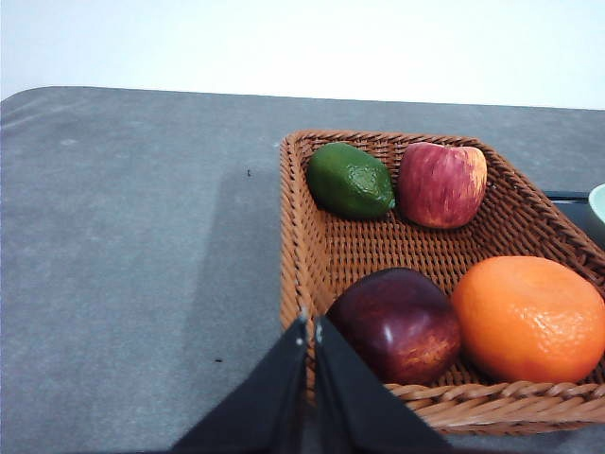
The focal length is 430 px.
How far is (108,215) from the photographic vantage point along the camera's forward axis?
0.375 meters

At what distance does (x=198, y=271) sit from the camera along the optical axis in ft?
1.051

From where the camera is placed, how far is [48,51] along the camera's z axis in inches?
25.10

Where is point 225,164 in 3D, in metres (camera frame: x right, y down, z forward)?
(-0.099, -0.069, 0.476)

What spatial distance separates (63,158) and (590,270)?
0.489 meters

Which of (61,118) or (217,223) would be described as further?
(61,118)

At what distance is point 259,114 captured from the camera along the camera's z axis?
0.620 metres

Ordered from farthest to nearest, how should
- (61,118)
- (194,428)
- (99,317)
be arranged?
1. (61,118)
2. (99,317)
3. (194,428)

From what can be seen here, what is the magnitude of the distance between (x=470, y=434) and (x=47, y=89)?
0.719 m

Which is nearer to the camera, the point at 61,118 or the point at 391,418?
the point at 391,418

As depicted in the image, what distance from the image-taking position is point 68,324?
0.270 metres

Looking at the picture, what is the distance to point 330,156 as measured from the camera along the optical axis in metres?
0.358

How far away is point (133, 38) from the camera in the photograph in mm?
636

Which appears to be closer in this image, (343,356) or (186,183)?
(343,356)

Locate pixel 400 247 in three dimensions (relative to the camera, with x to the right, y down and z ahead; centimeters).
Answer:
(6.9, 1.7, 34.6)

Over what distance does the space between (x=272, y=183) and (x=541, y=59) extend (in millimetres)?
534

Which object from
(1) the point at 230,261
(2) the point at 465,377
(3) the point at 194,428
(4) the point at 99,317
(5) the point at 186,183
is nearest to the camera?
(3) the point at 194,428

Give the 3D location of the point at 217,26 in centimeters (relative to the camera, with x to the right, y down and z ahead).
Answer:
(-14.2, -29.4, 63.4)

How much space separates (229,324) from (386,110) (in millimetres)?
500

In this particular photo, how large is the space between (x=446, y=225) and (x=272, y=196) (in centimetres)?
16.8

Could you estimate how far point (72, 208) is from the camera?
1.246 ft

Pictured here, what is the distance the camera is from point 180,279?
312 mm

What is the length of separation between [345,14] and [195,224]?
0.437m
